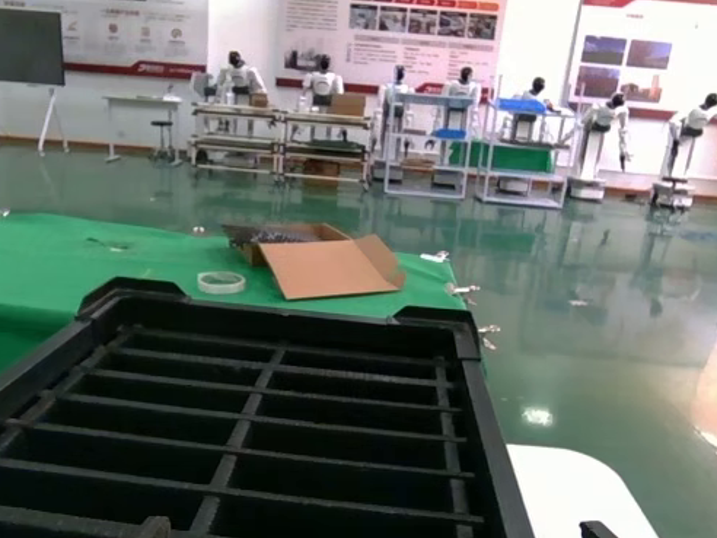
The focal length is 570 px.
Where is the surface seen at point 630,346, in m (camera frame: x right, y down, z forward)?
(1.349, 0.386, 2.861)

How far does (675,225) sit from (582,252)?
6.328 feet

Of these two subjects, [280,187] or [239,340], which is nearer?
[239,340]

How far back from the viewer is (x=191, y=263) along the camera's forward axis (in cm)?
105.7

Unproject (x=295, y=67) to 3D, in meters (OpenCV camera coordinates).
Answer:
(-0.691, -2.169, 6.217)

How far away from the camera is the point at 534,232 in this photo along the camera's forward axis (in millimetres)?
4904

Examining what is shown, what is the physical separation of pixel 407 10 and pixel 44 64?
396.1 cm

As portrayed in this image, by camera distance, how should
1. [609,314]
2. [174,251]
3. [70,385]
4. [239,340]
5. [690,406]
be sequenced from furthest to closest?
1. [609,314]
2. [690,406]
3. [174,251]
4. [239,340]
5. [70,385]

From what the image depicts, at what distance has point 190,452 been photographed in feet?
1.141

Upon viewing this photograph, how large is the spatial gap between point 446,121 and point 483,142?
44.0 cm

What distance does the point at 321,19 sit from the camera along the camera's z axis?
20.007ft

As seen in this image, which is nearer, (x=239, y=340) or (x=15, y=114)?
(x=239, y=340)

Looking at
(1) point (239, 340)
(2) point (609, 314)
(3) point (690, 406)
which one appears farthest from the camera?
(2) point (609, 314)

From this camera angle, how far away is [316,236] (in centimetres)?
127.4

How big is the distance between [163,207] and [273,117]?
1606 mm

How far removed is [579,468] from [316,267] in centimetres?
58.6

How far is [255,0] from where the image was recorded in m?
6.127

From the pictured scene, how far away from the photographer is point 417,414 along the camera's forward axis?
41.4 cm

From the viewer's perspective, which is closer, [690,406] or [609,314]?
[690,406]

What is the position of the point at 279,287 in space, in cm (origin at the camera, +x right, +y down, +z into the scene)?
(-13.2, 3.2, 94.4)

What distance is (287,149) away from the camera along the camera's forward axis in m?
5.757

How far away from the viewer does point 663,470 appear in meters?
1.885

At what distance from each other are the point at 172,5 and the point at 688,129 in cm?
546.7
